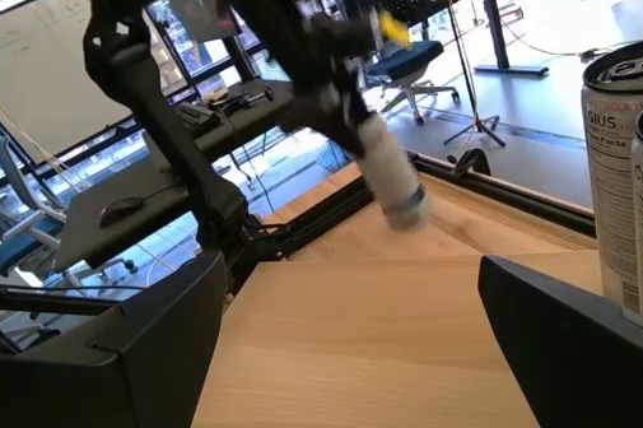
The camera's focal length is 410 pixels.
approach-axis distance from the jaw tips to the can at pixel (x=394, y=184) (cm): 39.6
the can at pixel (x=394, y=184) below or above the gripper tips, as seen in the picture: above
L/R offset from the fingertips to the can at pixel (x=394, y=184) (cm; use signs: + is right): 7.6
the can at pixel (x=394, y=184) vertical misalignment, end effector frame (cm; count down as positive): 11.0
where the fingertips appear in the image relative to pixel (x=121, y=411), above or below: above
